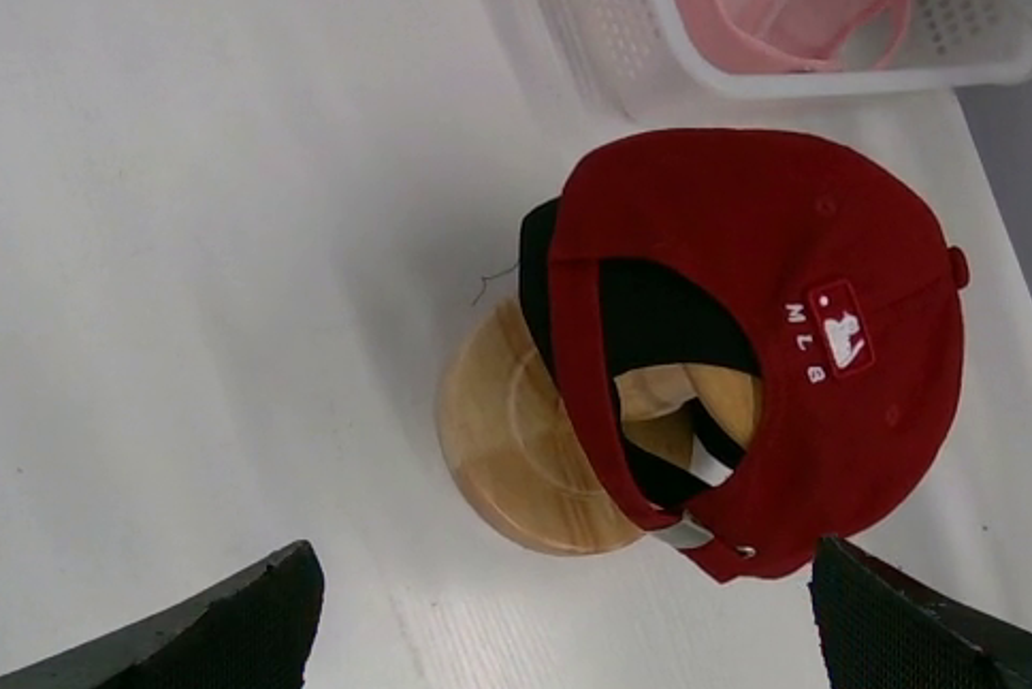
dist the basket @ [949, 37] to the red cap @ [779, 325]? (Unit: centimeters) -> Close to 51.4 cm.
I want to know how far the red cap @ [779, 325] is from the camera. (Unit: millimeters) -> The camera is 266 mm from the red cap @ [779, 325].
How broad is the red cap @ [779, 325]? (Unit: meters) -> It measures about 0.152 m.
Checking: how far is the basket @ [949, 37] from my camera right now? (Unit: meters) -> About 0.634 m.
